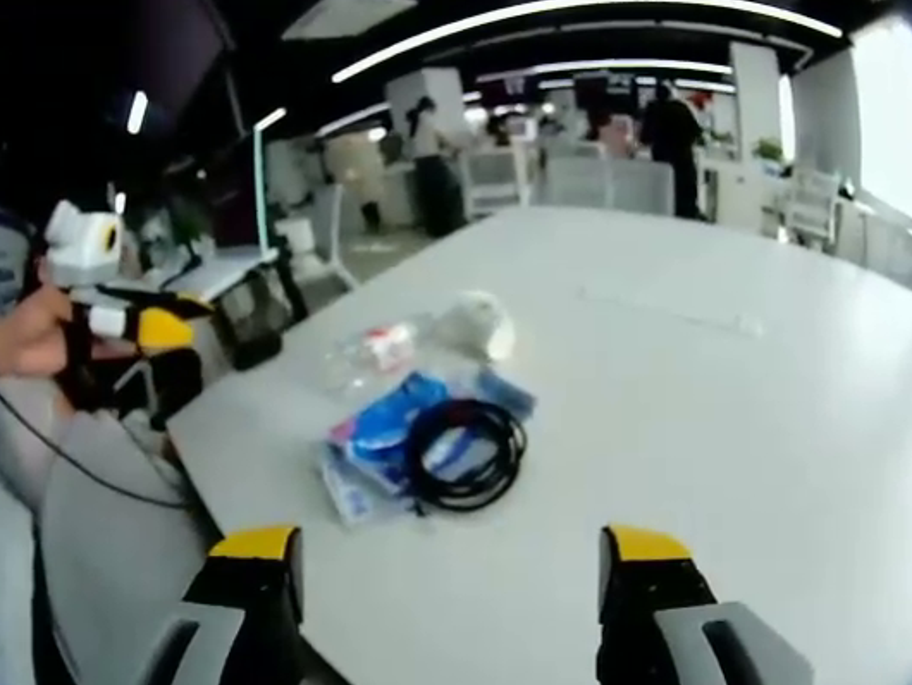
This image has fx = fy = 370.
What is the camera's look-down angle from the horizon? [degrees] 32
